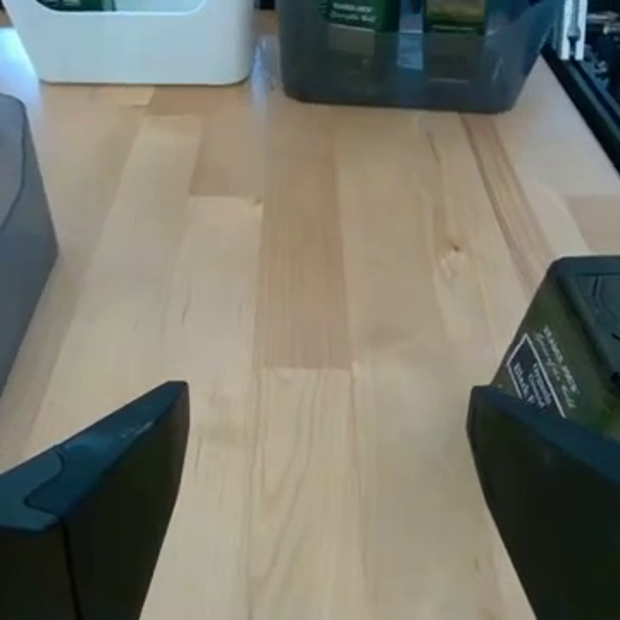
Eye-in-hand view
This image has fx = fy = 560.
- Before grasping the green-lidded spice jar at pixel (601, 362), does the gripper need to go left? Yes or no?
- no
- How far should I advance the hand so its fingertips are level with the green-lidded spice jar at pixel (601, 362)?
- 0.060 m.
